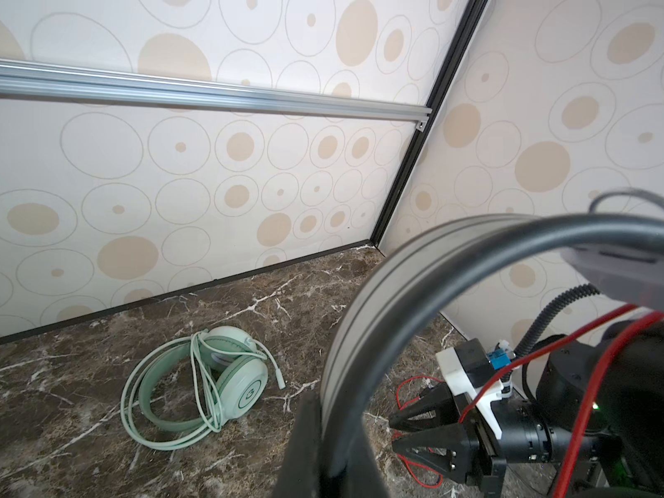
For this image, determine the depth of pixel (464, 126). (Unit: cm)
I'd say 75.5 cm.
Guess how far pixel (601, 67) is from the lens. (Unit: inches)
21.3 in or so.
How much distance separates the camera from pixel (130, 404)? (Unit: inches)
18.3 in from the camera.
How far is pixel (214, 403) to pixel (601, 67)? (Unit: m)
That's roughly 0.900 m.
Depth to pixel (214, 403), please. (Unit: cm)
Maybe 44.5 cm.
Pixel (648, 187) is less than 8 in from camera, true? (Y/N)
N.
